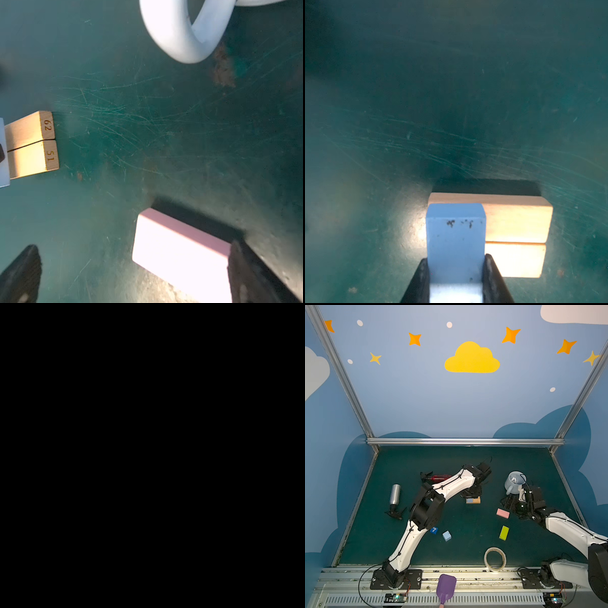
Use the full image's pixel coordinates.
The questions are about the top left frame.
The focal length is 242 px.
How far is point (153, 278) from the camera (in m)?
0.163
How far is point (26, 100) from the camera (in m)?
0.250
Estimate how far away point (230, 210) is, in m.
0.136
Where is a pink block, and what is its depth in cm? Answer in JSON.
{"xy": [181, 261], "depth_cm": 13.7}
